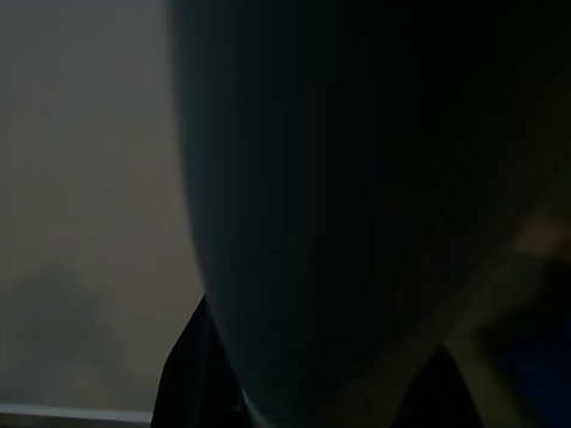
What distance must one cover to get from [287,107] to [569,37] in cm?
2.4

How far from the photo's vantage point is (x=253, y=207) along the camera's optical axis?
51 millimetres

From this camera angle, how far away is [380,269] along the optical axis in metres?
0.051

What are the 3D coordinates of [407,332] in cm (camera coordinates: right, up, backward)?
(1.4, -1.4, -5.8)

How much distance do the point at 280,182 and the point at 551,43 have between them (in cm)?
2.6

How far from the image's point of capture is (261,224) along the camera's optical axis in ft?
0.170

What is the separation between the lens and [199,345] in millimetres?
72

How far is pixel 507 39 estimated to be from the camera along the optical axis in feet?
0.127

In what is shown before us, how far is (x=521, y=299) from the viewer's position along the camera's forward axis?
858 millimetres

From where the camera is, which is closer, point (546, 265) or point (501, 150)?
point (501, 150)

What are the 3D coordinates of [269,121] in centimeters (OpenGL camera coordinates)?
(-0.2, 0.9, -4.5)

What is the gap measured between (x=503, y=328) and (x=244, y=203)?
0.948 m

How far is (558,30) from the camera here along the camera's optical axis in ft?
0.126

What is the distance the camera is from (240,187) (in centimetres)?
5.1

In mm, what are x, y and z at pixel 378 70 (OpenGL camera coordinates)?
(8, 12, -41)

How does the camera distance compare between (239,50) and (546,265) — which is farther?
(546,265)

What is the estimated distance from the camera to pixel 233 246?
56mm

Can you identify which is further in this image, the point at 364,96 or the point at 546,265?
the point at 546,265

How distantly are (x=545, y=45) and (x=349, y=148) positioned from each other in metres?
0.018
